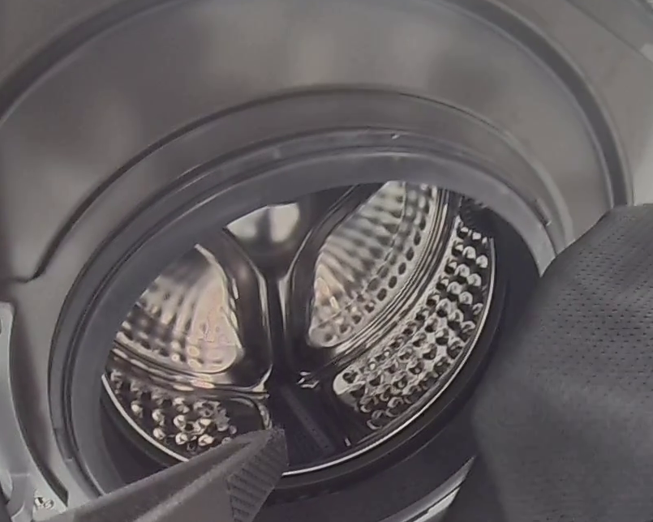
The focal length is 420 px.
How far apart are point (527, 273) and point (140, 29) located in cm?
25.4

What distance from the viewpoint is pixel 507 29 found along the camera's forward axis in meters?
0.17

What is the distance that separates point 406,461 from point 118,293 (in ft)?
0.99

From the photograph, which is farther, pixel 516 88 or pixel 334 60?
pixel 516 88

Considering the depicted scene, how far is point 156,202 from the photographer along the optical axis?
16.4 centimetres

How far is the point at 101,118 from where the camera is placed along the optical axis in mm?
145

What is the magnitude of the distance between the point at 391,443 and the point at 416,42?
0.35 meters

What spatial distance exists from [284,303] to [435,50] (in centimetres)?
41.5

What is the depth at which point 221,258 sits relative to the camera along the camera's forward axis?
0.49 meters

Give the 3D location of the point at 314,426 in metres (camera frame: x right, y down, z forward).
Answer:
(-0.021, 0.195, 0.498)

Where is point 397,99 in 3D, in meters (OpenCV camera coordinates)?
(0.028, -0.070, 0.175)

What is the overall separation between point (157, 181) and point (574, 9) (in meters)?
0.21

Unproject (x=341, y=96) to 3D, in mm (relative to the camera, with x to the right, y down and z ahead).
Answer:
(4, -67, 168)

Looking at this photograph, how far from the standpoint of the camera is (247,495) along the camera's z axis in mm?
97

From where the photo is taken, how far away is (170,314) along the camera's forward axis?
515mm

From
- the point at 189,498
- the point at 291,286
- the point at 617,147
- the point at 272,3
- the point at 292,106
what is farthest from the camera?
the point at 291,286

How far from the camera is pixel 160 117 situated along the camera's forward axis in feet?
0.50

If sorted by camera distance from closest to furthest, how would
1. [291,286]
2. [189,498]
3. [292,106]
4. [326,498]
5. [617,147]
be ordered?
[189,498], [292,106], [617,147], [326,498], [291,286]

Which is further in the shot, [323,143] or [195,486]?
[323,143]

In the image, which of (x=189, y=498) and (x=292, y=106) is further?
(x=292, y=106)

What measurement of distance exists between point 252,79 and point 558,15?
0.15 metres

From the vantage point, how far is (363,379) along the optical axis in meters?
0.57

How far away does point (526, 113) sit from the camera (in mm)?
194
